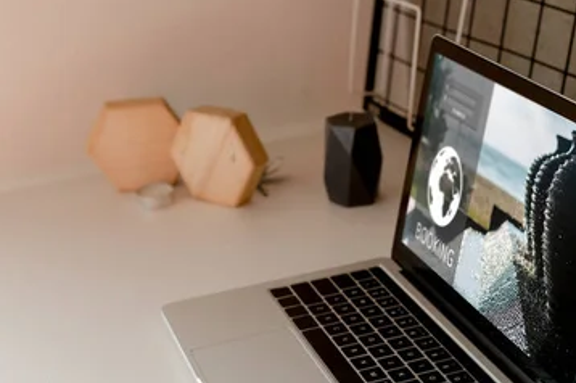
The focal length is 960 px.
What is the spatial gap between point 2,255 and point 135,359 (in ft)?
0.91

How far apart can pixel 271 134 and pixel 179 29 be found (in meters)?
0.21

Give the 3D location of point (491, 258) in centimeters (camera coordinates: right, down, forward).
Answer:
(19, 6, 88)

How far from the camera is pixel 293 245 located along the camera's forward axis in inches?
44.3

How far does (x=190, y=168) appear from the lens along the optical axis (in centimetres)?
122

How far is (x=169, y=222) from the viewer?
1.18 metres

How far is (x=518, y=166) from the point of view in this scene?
840 millimetres

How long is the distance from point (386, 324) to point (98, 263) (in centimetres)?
35

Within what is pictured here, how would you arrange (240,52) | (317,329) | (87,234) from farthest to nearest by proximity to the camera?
1. (240,52)
2. (87,234)
3. (317,329)

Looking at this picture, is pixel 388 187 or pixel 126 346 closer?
pixel 126 346

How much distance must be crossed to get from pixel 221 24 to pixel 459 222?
558 millimetres

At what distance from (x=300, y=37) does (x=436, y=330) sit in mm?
628

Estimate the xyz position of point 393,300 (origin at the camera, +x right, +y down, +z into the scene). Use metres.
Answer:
(0.11, 0.11, 0.97)

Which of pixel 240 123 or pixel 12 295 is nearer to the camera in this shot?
pixel 12 295

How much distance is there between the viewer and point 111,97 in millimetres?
1299

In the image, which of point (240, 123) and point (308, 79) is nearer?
point (240, 123)

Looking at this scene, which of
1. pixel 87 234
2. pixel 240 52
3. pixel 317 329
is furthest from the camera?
pixel 240 52

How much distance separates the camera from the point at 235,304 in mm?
971

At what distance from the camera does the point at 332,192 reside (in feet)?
4.03

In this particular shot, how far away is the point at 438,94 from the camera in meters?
0.97

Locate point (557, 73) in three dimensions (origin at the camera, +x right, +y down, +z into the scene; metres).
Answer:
(0.33, -0.14, 1.15)

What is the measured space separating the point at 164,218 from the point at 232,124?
0.47ft

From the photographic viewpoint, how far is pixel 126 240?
3.73 ft
